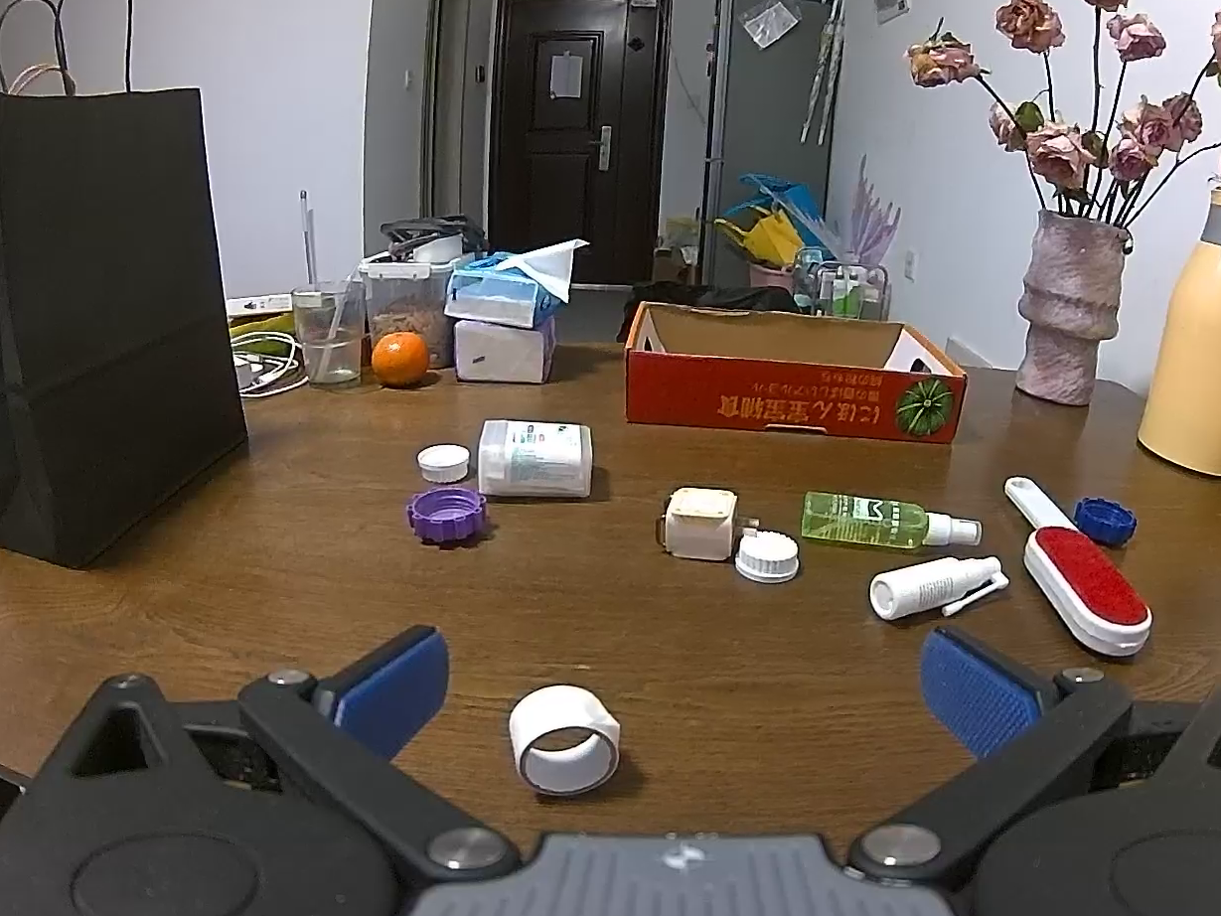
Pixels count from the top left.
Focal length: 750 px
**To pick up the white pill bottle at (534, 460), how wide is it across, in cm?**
about 5.9 centimetres

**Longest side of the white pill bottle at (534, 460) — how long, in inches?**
about 3.3 inches

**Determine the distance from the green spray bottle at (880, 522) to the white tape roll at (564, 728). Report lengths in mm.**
about 288 millimetres

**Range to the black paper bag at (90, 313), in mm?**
about 391 millimetres

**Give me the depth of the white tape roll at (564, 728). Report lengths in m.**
about 0.279 metres

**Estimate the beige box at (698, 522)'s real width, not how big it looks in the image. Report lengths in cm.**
about 4.9 centimetres

